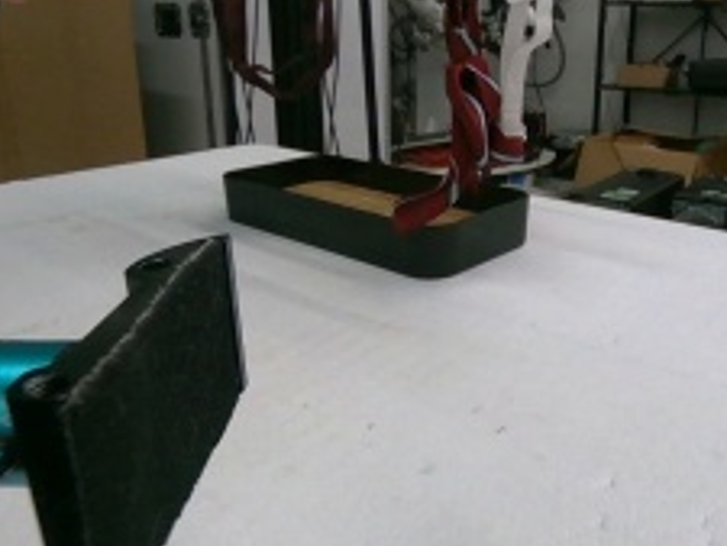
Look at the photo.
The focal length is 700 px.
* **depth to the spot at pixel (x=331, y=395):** 27 cm.
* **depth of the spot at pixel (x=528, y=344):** 30 cm.
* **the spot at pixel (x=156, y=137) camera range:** 254 cm.
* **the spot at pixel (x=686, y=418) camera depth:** 24 cm.
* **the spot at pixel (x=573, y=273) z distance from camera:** 38 cm.
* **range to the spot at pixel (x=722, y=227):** 164 cm.
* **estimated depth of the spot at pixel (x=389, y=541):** 19 cm.
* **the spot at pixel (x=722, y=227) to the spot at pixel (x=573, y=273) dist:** 149 cm.
